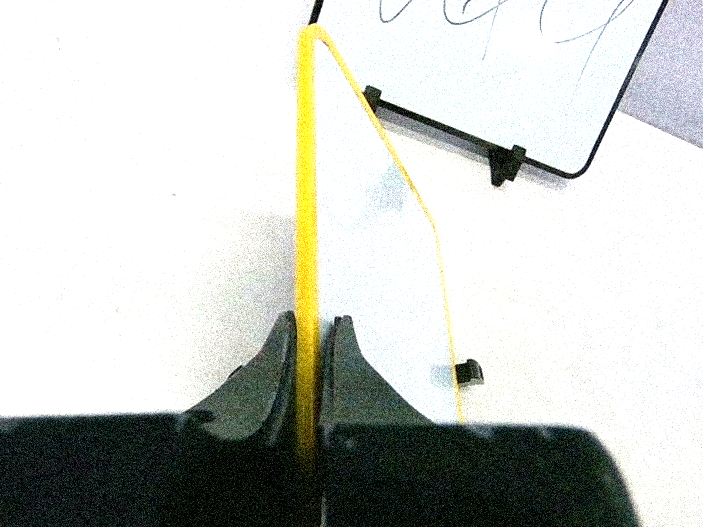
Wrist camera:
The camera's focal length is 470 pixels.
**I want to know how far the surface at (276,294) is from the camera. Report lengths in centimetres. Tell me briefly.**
Estimated at 30.9 cm.

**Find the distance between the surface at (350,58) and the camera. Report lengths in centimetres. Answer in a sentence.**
The surface at (350,58) sits about 36.8 cm away.

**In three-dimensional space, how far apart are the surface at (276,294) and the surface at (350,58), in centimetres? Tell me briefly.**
About 19.6 cm apart.

